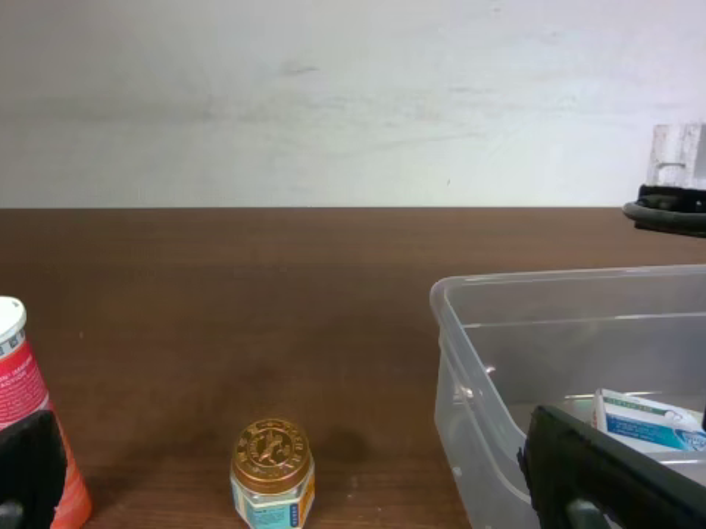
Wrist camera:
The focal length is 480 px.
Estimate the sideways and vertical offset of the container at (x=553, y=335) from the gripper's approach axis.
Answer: Right: 16.9 cm, then down: 10.8 cm.
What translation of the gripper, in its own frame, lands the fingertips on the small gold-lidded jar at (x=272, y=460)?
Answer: Left: 1.3 cm, then down: 12.0 cm, then forward: 10.0 cm.
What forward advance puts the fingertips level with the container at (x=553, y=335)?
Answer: 19.2 cm.
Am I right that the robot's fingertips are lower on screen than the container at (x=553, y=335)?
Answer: Yep.
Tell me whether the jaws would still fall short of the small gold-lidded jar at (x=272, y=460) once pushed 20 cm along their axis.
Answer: Nope.
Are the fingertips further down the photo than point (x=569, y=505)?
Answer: Nope.
